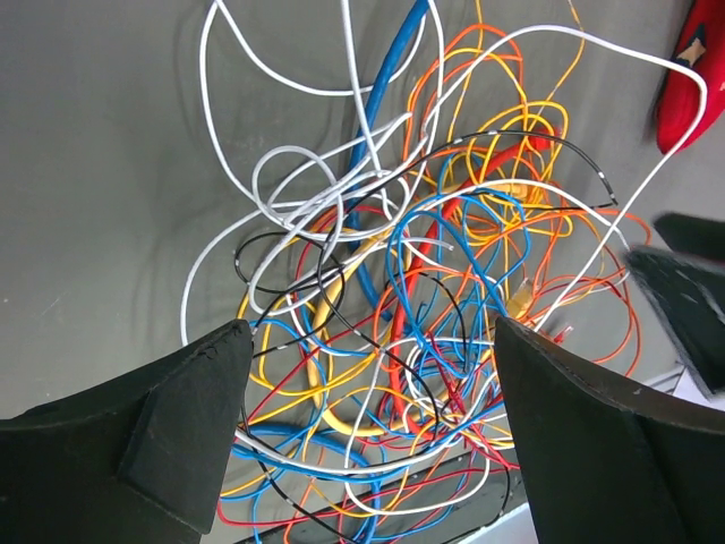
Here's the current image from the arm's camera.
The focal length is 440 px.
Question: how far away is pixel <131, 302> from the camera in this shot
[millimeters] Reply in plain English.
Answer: It's about 178 mm away.

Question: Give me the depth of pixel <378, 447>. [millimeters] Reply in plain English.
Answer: It's roughly 312 mm from the lens.

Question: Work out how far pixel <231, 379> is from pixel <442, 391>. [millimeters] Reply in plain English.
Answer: Looks like 221 mm.

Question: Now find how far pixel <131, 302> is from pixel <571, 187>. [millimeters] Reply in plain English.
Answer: ~303 mm

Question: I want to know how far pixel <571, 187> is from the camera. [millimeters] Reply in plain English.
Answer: Depth: 333 mm.

